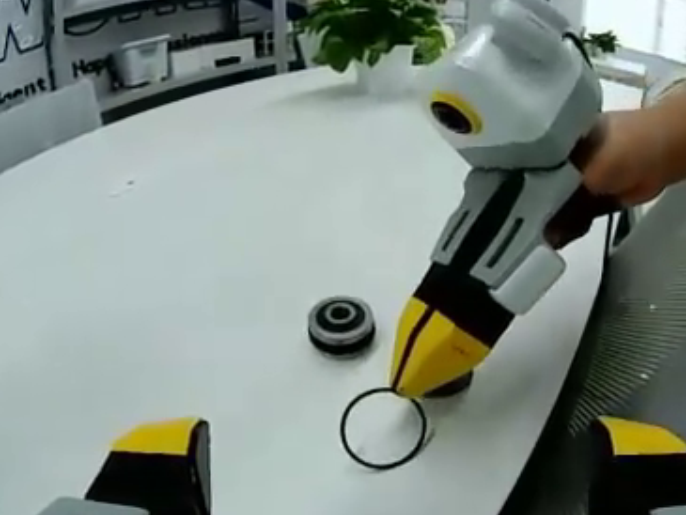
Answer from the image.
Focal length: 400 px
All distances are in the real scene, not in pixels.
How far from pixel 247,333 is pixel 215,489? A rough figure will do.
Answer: 12 cm
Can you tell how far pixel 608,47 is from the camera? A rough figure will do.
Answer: 325 cm
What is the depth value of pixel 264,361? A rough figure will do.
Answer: 25 cm
